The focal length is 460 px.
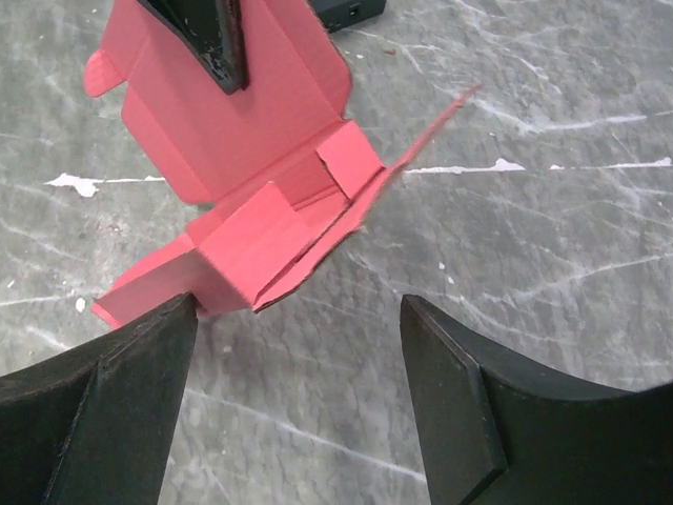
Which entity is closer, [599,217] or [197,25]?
[197,25]

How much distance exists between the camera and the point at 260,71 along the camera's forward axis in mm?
173

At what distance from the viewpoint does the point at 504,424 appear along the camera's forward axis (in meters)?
0.071

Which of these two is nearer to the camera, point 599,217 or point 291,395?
point 291,395

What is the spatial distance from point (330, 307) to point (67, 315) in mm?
160

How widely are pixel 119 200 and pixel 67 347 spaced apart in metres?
0.098

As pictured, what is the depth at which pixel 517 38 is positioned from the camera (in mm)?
369

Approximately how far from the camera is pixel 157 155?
0.250 m

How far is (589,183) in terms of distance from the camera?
1.084 ft

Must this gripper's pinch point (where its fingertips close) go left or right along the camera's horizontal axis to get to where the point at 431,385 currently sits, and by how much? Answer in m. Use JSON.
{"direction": "right", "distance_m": 0.035}

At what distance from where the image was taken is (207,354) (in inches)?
10.58

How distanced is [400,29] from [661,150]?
0.709ft

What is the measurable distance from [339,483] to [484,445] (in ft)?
0.658

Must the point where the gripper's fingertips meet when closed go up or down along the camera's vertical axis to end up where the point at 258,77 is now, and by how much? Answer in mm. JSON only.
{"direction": "up", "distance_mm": 86}

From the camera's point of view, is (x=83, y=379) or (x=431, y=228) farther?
(x=431, y=228)

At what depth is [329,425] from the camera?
0.860ft

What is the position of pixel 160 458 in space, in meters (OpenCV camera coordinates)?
(-0.045, 0.053, 0.115)

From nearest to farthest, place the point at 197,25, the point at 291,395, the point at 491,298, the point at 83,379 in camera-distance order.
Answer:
the point at 83,379 < the point at 197,25 < the point at 291,395 < the point at 491,298

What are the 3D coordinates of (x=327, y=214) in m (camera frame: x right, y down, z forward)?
(-0.003, -0.013, 0.152)

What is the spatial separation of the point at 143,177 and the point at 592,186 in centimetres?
31.3

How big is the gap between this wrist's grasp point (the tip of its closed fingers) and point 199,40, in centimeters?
11.1

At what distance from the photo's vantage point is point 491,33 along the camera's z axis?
36.8cm

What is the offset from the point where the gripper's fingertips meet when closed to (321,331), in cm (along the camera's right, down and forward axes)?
(0.3, 3.0, 13.0)

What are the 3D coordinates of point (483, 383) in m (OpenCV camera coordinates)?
(0.025, 0.022, 0.079)

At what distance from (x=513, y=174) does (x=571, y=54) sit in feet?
0.415

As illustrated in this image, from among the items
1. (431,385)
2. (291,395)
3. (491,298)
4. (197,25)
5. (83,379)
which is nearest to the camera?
(83,379)

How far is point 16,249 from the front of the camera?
0.913ft
